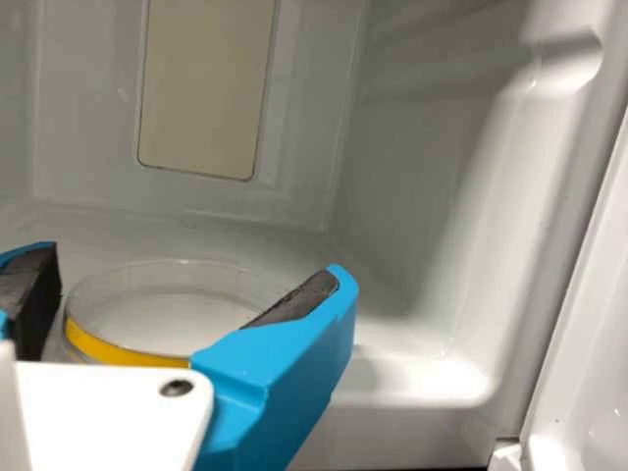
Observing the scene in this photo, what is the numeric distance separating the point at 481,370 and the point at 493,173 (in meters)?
0.079

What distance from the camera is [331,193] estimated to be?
343 mm

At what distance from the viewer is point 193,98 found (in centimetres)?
30.7

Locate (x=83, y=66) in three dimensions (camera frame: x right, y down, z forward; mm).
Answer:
(-150, -110, 290)

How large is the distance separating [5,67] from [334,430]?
11.27 inches

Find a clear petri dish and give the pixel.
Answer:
(166, 304)

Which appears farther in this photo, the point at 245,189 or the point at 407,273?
the point at 245,189

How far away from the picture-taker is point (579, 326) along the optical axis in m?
0.150

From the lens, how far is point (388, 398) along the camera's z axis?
6.38 inches

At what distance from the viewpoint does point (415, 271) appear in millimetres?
229

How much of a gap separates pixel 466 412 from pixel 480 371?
1.7cm

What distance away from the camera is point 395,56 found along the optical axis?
10.98 inches

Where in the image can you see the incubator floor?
(412, 379)

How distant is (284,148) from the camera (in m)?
0.330

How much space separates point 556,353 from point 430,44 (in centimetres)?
17.0

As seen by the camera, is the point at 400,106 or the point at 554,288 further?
the point at 400,106

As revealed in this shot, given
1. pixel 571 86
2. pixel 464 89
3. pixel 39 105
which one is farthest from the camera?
pixel 39 105

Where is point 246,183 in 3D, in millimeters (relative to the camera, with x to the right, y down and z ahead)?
(-50, -38, 330)

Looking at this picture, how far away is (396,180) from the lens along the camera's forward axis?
261mm
